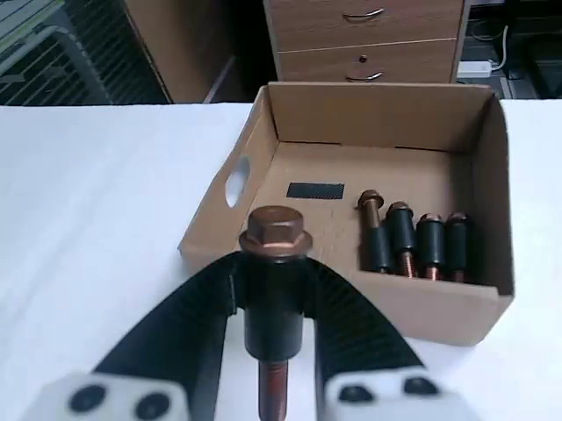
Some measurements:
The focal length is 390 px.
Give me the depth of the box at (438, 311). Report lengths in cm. 22.2 cm.
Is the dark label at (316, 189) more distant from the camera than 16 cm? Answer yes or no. Yes.
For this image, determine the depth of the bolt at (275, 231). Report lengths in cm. 11.5 cm.
